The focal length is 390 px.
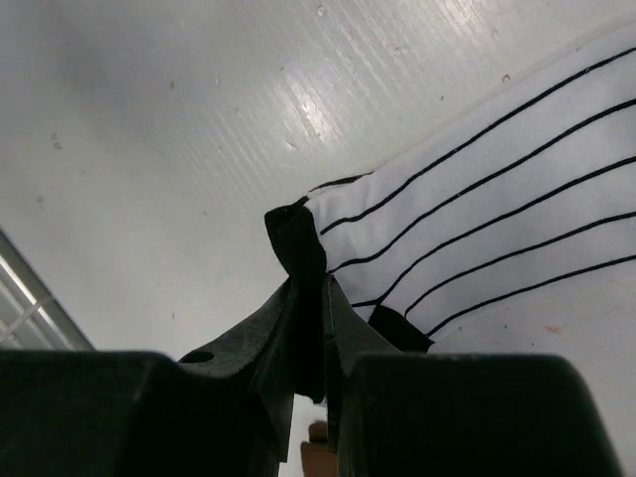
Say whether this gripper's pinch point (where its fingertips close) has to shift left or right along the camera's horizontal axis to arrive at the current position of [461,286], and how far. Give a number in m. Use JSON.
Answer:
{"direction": "right", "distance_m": 0.064}

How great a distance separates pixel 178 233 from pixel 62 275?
0.098 meters

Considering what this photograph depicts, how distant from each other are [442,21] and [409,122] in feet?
0.120

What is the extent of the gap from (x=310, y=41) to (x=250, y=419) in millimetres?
141

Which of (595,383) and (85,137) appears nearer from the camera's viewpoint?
(595,383)

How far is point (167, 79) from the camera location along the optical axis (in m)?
0.177

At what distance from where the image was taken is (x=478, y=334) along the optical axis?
0.174m

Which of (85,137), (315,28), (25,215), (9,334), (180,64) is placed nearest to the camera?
(315,28)

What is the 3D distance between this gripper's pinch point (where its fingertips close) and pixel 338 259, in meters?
0.014

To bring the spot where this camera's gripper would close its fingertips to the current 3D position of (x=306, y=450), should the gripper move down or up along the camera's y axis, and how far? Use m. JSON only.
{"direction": "down", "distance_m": 0.096}

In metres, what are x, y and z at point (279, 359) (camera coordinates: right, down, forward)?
(-0.011, 0.029, 0.092)

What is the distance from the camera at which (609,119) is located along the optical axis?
13.4 centimetres

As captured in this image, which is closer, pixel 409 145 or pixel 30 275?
pixel 409 145

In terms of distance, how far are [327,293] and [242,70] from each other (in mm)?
105

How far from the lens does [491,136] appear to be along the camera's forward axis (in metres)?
0.146

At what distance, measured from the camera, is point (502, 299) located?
0.544 ft

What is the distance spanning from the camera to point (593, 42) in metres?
0.129

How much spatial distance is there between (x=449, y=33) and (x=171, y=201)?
148 millimetres

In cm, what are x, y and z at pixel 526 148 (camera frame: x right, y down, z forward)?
(7.4, -3.3, 14.4)

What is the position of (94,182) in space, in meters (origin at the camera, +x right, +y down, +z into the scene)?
(-0.125, -0.029, 0.210)

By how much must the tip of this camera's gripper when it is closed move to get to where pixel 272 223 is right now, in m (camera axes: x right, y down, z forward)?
(-0.014, -0.023, -0.008)

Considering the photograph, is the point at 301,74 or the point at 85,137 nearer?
the point at 301,74

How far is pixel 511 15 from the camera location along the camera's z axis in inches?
5.23

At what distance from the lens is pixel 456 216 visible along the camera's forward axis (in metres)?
0.157

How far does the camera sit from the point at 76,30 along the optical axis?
0.183 meters

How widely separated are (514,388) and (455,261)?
138 mm

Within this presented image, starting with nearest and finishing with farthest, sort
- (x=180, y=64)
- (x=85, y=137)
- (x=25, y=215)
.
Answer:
(x=180, y=64)
(x=85, y=137)
(x=25, y=215)
